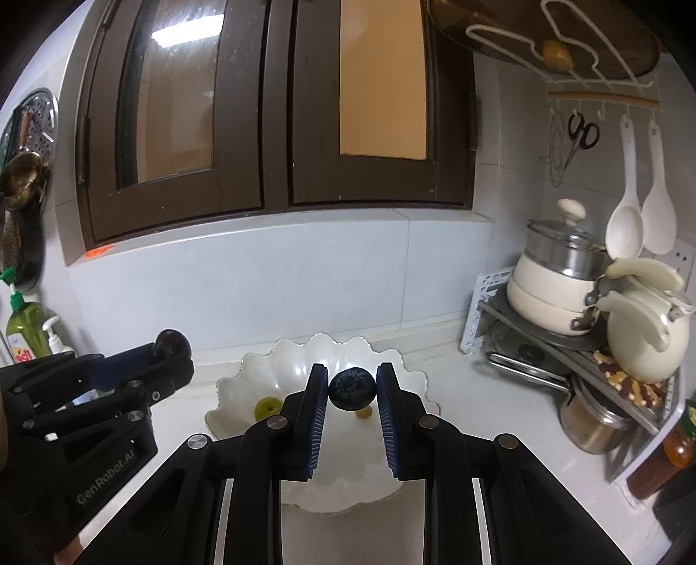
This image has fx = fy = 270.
**what's the real distance the spot at <299, 178> to the spot at <401, 300>
Give it in millimeters. Digits only.**
268

**Need depth of the spot at <150, 312> from the camera. Give it in millimeters. Digits only.**
339

**does the spot at <401, 300> sit further than 800 mm away from the lens
(Y/N)**
N

**Taking depth into account, what's the distance between the spot at <350, 316> and the spot at <425, 241>? Give it in millimeters. Digits only.**
175

**Along the viewing direction, how far away is the spot at <231, 284>? Give it in millimeters. Digits only.**
363

**Could you estimate how far the spot at <498, 329> is from the camera? Give it in millimeters. Digits only.**
479

